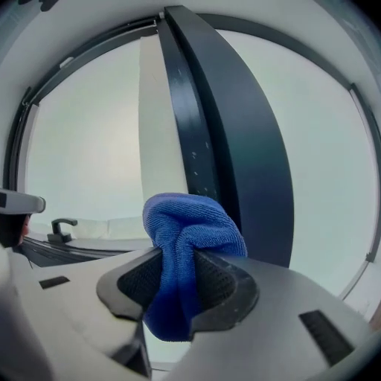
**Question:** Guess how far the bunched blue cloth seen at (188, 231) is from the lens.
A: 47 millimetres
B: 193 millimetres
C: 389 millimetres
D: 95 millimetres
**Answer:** D: 95 millimetres

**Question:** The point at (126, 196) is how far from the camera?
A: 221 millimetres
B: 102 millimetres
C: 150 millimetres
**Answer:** A: 221 millimetres

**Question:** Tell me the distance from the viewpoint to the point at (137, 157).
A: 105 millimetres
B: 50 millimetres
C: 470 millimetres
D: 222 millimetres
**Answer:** D: 222 millimetres

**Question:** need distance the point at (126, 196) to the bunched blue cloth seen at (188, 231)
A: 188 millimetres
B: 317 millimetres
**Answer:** A: 188 millimetres

